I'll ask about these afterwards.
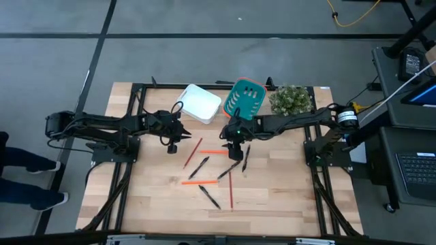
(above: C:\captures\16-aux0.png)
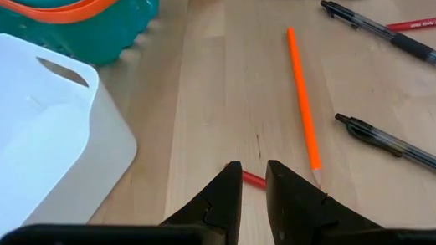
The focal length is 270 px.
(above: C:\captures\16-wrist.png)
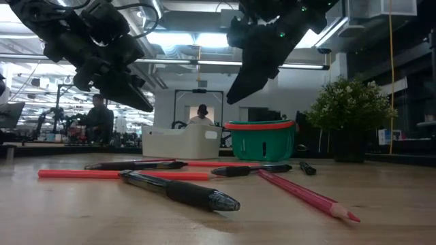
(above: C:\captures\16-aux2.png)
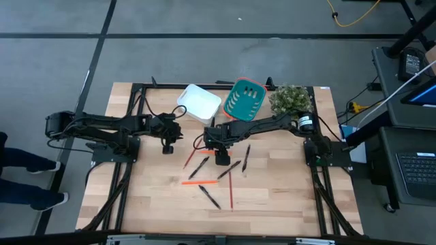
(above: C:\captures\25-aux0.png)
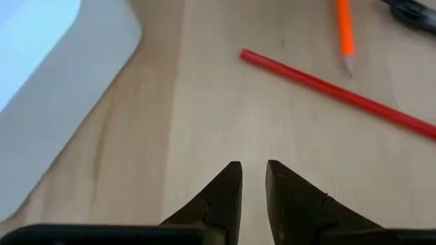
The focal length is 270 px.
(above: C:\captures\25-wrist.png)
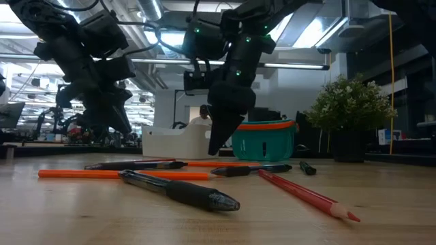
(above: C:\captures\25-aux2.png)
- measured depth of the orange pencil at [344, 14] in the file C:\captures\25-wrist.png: 179 mm
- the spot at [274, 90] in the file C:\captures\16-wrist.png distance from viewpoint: 249 mm
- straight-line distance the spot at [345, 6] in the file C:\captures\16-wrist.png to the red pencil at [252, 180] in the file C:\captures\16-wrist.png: 228 mm
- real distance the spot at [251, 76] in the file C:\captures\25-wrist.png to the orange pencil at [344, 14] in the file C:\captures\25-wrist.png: 75 mm
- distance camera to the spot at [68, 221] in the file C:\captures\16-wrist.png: 191 mm
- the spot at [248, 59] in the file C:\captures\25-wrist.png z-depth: 184 mm
